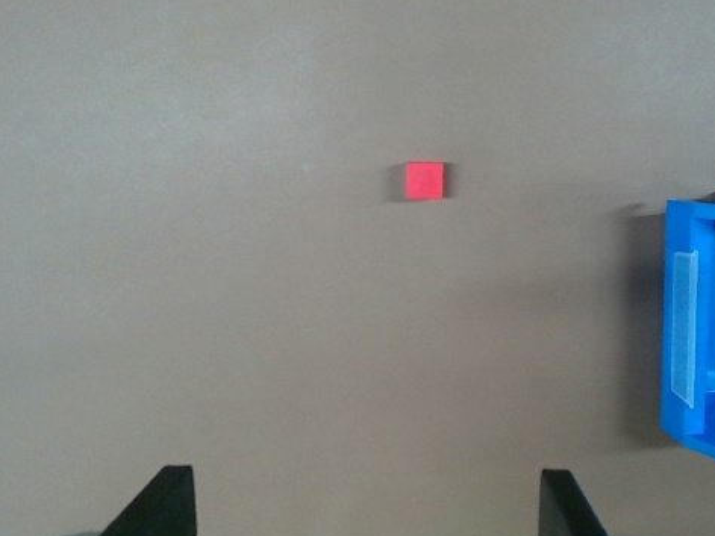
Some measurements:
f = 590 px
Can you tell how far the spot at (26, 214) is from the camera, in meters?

0.651 meters

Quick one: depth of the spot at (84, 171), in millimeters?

635 millimeters

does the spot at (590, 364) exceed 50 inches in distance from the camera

No

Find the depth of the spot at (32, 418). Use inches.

27.6 inches

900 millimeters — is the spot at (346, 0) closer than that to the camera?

Yes

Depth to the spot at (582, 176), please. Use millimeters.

583 millimeters

